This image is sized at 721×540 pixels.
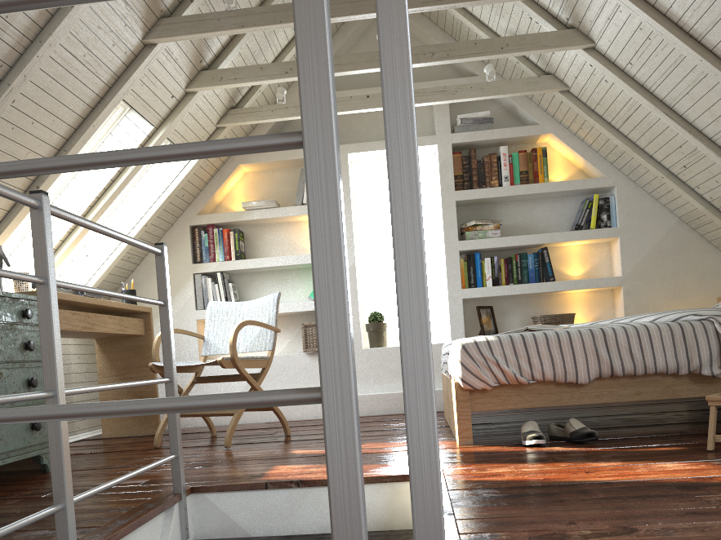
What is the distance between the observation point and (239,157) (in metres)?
5.05

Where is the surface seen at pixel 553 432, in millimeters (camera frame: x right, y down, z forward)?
(800, 673, 2932)

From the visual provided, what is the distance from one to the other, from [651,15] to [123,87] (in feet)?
7.60

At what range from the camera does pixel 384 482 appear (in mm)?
2336

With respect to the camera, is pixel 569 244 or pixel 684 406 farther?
pixel 569 244

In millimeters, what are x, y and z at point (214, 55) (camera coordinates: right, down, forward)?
(-771, -1119, 3953)

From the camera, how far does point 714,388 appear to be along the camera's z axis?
2.92m

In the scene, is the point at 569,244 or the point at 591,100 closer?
the point at 591,100

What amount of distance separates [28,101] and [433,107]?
2810 millimetres

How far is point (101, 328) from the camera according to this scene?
151 inches

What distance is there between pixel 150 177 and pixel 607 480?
3.47m

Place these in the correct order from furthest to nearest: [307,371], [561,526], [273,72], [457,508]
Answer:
[307,371]
[273,72]
[457,508]
[561,526]

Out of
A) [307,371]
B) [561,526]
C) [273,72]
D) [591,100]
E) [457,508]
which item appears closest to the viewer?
[561,526]

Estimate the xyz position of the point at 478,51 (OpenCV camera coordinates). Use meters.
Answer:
(0.59, -1.09, 3.84)

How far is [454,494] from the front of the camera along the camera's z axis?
6.44ft

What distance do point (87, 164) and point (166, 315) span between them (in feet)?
5.47

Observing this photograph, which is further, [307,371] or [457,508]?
[307,371]

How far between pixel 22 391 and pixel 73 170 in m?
2.45

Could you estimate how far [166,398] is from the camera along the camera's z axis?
0.70m

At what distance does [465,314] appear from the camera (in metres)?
5.02

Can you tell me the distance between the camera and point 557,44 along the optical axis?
3814mm

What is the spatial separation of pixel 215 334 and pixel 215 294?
3.07 feet

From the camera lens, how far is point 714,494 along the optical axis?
1.74 metres
